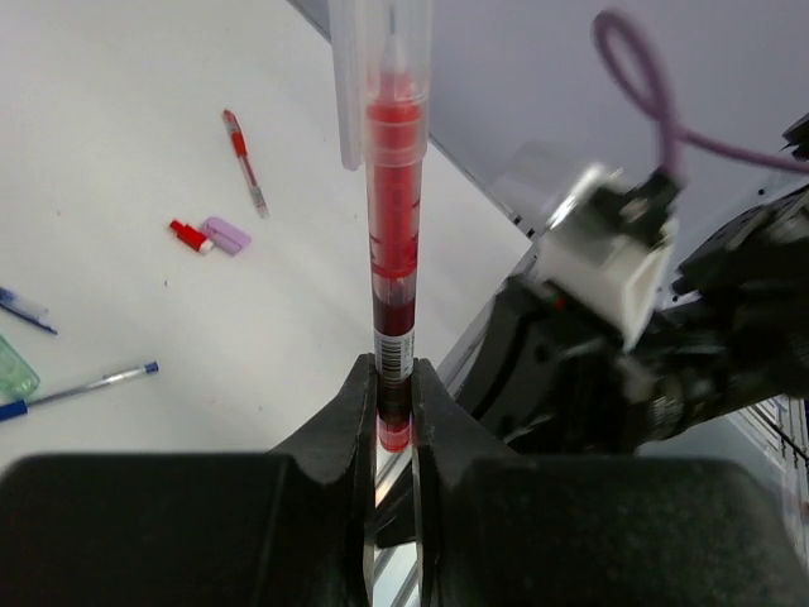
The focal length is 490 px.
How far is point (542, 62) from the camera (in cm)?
70.8
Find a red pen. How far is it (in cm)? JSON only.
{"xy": [229, 116], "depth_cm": 55.1}
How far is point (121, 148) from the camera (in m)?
0.463
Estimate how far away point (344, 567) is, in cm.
6.9
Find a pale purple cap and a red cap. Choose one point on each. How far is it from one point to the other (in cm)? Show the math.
Pale purple cap: at (223, 234), depth ≈ 45.4 cm
Red cap: at (192, 237), depth ≈ 44.4 cm
Offset across the image ≈ 2.4 cm
Depth offset = 45.4 − 44.4 = 1.0 cm
Total distance = √(offset across the image² + depth offset²) = √(2.4² + 1.0²) = 2.6 cm
